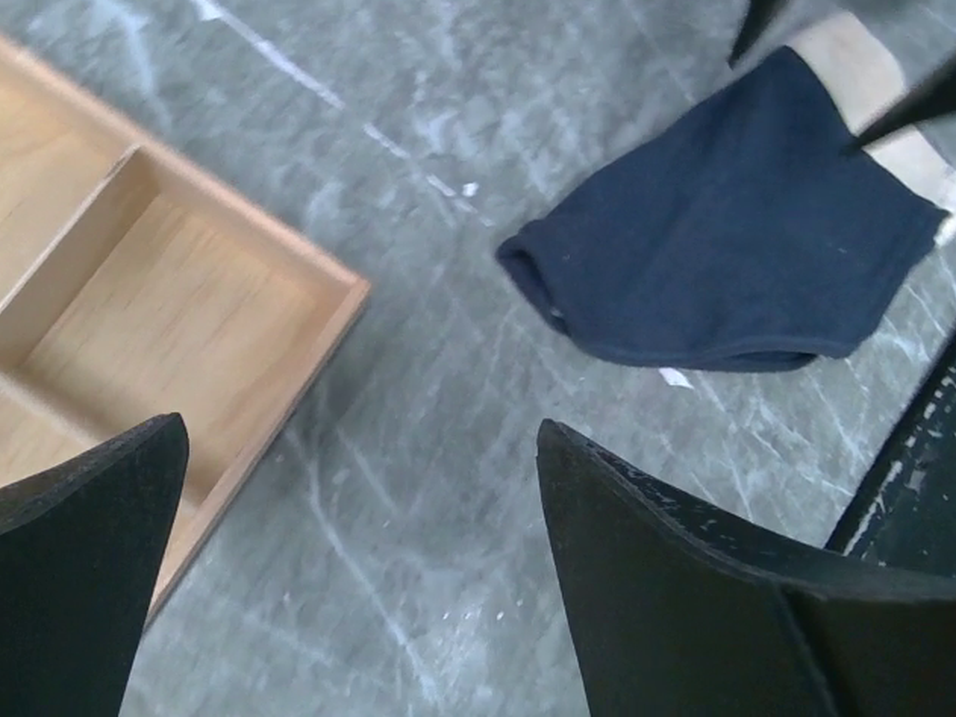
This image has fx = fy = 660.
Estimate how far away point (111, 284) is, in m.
0.30
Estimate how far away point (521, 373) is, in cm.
32.4
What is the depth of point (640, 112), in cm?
35.5
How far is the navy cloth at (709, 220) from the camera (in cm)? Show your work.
Real size ≈ 13.7 cm
Edges: (649, 141), (813, 358)
Apparent size = √((813 - 649)² + (358 - 141)²) = 272 px
Distance = focal length · real size / apparent size = 660 · 13.7 / 272 = 33.2 cm
